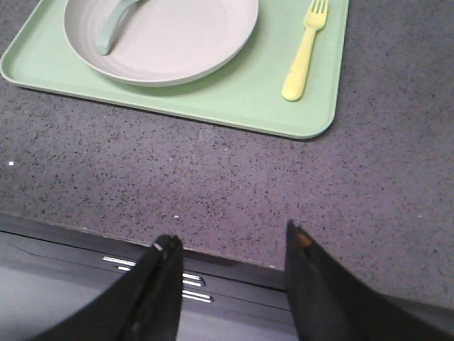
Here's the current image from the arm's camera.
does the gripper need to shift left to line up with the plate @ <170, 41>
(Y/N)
Y
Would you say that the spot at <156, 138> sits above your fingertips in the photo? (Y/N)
Y.
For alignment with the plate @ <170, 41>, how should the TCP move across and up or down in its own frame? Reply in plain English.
To center the plate @ <170, 41> on the tool axis, the gripper moves 0.070 metres left and 0.059 metres up.
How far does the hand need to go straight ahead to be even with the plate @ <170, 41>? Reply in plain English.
The forward distance from the fingertips along the tool axis to the plate @ <170, 41> is 0.341 metres.
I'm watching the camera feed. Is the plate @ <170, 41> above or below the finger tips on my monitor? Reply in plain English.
The plate @ <170, 41> appears above the finger tips in the photo.
